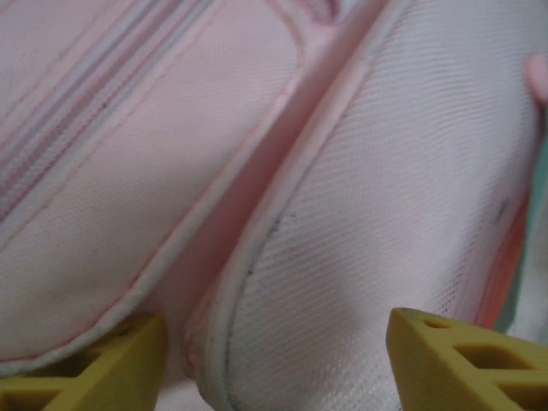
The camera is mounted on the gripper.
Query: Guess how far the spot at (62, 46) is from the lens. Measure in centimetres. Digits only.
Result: 6.8
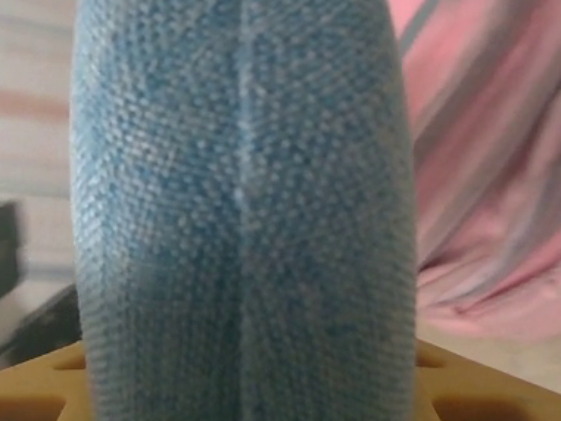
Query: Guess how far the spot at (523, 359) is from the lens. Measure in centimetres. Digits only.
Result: 32.3
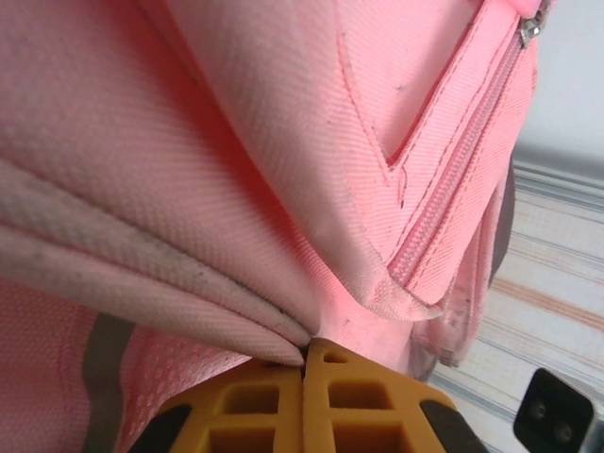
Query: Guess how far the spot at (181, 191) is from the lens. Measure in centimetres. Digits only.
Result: 6.0
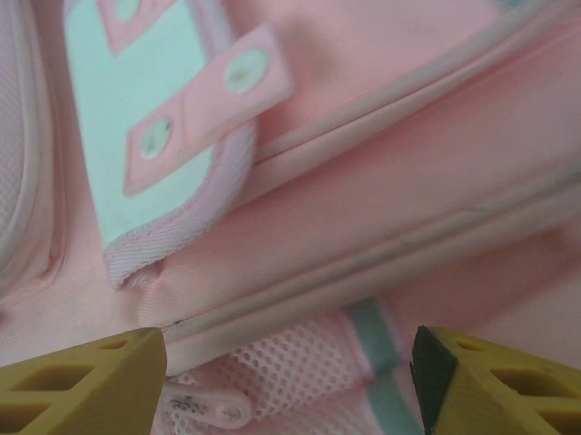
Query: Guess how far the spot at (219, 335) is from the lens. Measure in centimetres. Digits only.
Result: 10.6
